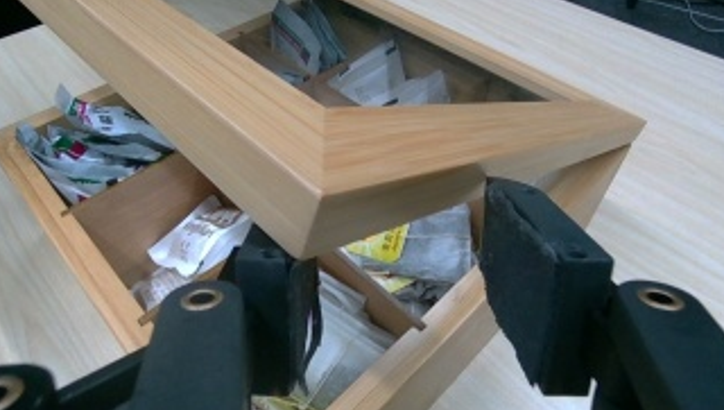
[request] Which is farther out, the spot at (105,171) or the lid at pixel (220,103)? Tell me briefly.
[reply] The spot at (105,171), I'd say.
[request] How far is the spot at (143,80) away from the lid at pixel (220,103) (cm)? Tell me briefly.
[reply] Straight line: 2.1 cm.
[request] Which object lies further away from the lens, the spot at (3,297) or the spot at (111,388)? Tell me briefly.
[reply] The spot at (3,297), I'd say.
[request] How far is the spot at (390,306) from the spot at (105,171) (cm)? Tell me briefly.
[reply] Around 14.7 cm.
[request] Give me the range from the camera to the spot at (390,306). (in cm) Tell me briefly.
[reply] 18.6 cm or so.
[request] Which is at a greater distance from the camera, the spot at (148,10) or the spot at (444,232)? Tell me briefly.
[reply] the spot at (444,232)
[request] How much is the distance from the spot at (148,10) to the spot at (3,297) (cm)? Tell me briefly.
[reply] approx 22.9 cm
